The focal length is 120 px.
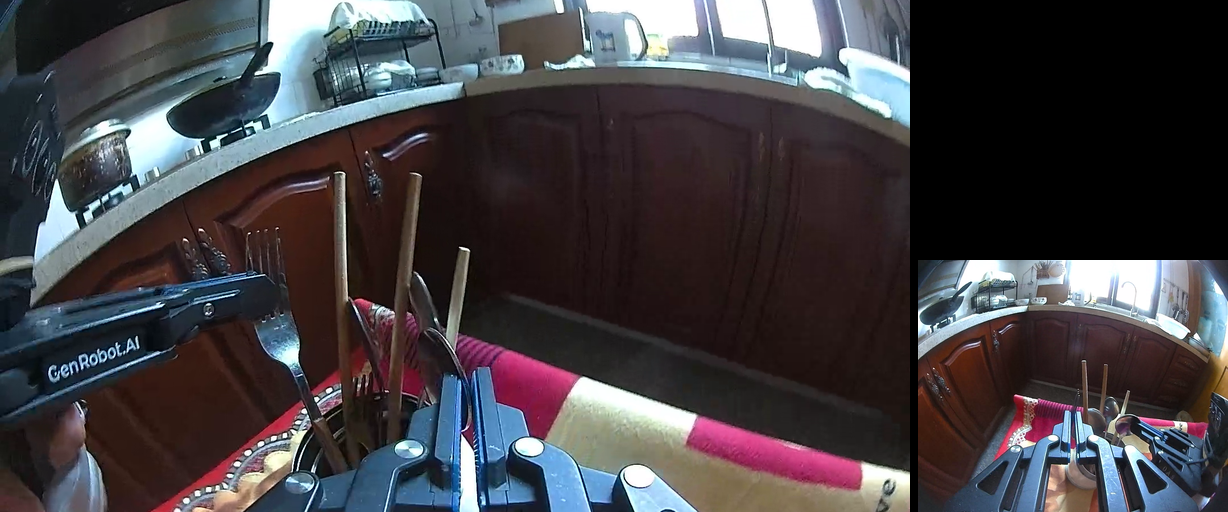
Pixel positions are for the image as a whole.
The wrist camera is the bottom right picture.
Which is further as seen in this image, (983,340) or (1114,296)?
(1114,296)

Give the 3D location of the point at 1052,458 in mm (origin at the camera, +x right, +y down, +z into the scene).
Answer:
(-12, 46, 68)

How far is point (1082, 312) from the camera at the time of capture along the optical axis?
0.701m

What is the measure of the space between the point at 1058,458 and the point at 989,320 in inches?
27.99

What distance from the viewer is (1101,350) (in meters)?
0.857

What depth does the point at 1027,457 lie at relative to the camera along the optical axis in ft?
0.214

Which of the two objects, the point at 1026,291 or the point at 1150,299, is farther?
the point at 1026,291

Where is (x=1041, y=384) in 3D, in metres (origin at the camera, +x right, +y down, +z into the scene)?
(-0.301, -0.023, 1.193)

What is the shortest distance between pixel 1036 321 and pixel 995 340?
1.238ft

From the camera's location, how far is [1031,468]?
5.2 centimetres

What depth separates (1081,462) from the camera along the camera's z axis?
0.223 feet

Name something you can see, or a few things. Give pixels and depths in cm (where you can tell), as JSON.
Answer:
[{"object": "spoon", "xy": [1125, 425], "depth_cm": 15.9}, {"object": "dish rack", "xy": [995, 297]}, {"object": "wok", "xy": [941, 310]}, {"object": "pale worktop", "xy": [1054, 307], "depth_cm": 71.7}]

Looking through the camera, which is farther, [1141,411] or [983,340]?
[1141,411]

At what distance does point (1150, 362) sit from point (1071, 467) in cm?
95.1

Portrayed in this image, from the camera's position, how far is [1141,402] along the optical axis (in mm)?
1065

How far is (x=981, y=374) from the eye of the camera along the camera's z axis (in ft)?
1.750

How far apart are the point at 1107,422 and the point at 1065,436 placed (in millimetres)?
113

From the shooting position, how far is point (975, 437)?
0.502 metres
